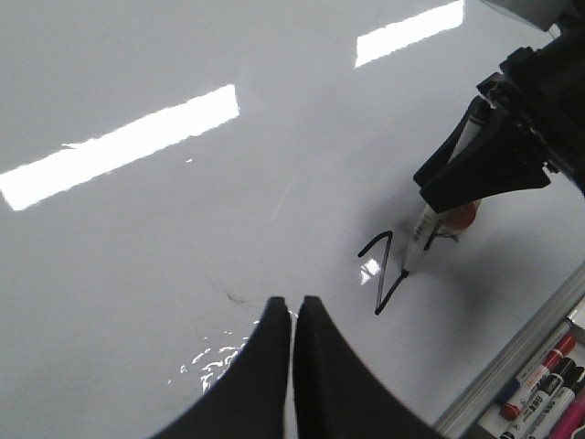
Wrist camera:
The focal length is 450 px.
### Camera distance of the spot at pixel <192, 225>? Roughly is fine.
0.29 metres

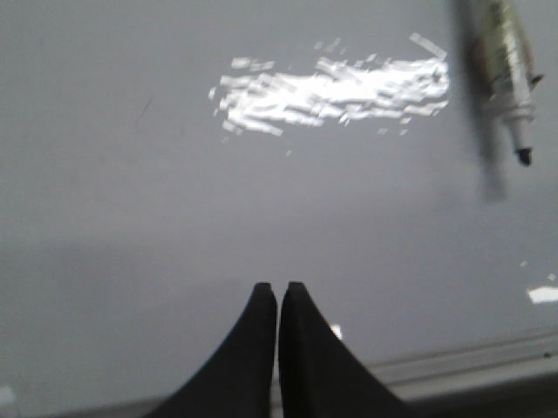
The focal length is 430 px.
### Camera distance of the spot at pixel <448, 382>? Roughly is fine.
0.17 metres

